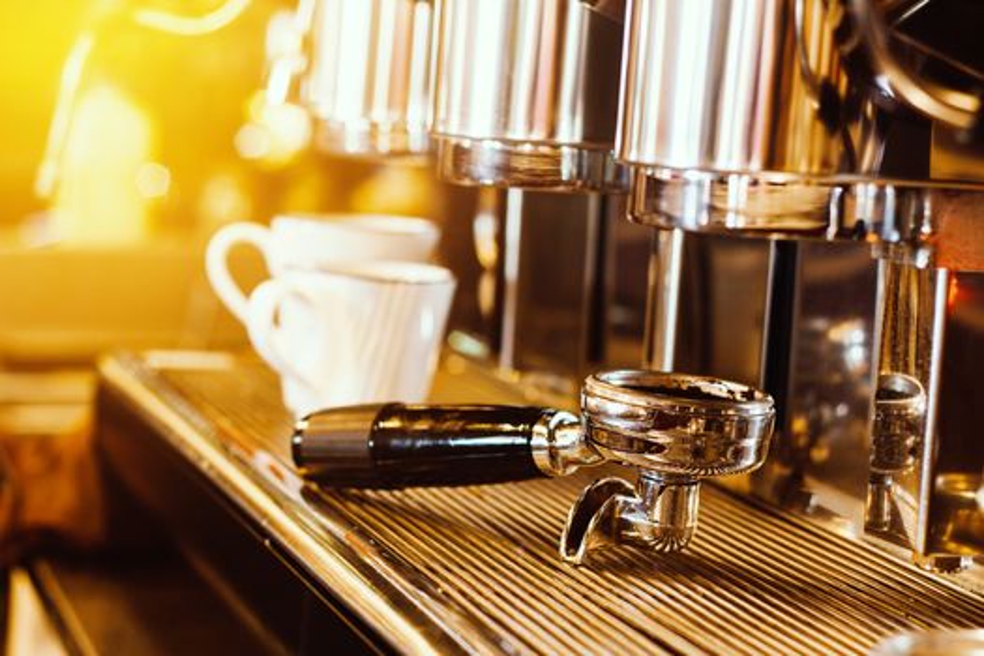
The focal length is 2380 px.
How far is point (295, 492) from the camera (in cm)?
98.4
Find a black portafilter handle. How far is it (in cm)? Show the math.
Location: (430, 445)
Edge pixels: (291, 448), (580, 433)
Span in the image = sqrt((580 - 291)^2 + (448 - 433)^2) = 289 px
True span: about 11.6 cm
Depth = focal length * true span / span in the image = 2380 * 11.6 / 289 = 95.5 cm
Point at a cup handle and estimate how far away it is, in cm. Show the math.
Location: (270, 327)
Edge pixels: (270, 280), (283, 373)
Span in the image = sqrt((283 - 270)^2 + (373 - 280)^2) = 94 px
True span: about 4.3 cm
Depth = focal length * true span / span in the image = 2380 * 4.3 / 94 = 108.9 cm
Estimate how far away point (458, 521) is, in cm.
94.6
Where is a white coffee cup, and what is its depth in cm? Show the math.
Location: (317, 246)
Edge pixels: (205, 261), (437, 227)
Span in the image = sqrt((437 - 205)^2 + (261 - 227)^2) = 234 px
True span: about 11.5 cm
Depth = focal length * true span / span in the image = 2380 * 11.5 / 234 = 117.0 cm
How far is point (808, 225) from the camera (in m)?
0.81
